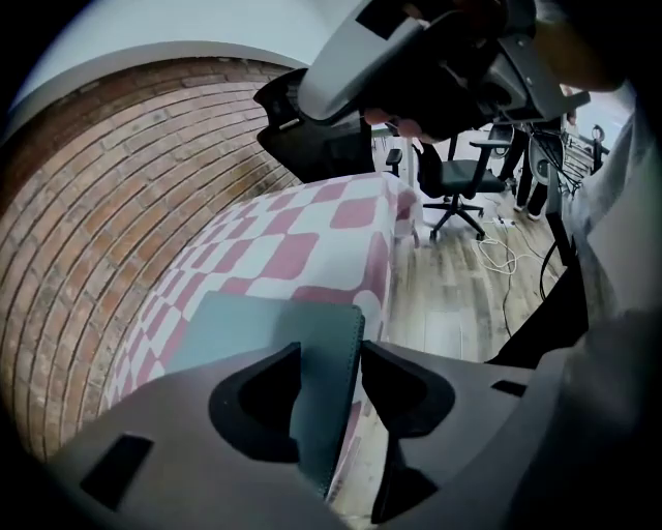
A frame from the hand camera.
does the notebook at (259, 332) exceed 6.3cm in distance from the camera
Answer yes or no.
yes

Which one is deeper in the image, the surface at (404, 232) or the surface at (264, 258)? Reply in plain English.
Looks like the surface at (404, 232).

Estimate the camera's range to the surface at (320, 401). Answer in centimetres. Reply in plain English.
Around 8.7cm.

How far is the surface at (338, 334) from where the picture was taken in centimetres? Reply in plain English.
I'd estimate 10.4cm.

